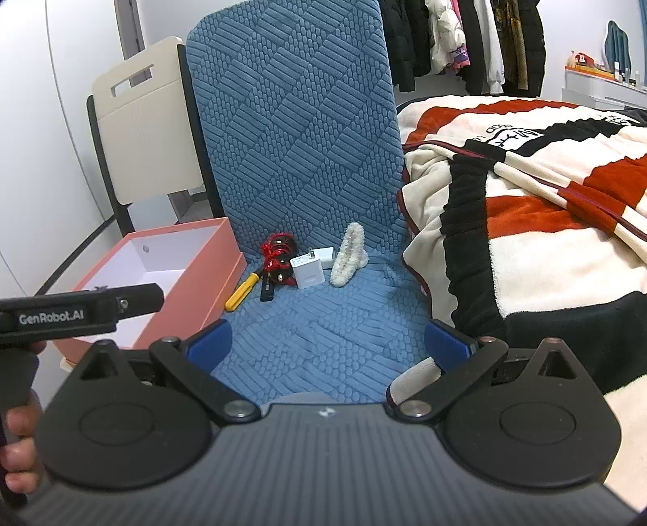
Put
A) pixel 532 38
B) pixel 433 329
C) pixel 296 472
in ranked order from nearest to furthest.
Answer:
pixel 296 472 → pixel 433 329 → pixel 532 38

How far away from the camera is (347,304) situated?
489 mm

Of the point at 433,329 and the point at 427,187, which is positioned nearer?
the point at 433,329

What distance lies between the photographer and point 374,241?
0.559 m

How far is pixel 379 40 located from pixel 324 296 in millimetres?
454

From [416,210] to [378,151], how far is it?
0.137 metres

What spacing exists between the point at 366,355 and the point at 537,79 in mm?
1734

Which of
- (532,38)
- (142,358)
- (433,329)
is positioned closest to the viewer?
(142,358)

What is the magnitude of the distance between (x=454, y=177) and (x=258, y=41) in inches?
15.71

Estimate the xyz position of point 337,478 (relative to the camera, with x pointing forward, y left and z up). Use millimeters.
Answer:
(39, -2, -38)

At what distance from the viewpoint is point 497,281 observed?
23.3cm

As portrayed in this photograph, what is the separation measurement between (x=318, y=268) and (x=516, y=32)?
171.0cm

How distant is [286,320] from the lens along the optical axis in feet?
1.587

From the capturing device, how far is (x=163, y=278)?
0.606 meters

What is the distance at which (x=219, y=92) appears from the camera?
1.518 ft

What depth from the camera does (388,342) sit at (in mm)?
407

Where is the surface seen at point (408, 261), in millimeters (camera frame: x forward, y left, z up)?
(407, -112, -12)

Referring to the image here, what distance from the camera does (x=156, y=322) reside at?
1.223ft

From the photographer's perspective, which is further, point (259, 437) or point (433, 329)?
point (433, 329)

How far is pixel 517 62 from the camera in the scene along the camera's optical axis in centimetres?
115.1

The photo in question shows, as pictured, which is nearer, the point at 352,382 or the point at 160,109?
the point at 352,382

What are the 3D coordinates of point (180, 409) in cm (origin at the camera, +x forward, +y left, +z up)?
(5.2, 3.2, -3.4)

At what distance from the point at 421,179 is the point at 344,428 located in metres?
0.435
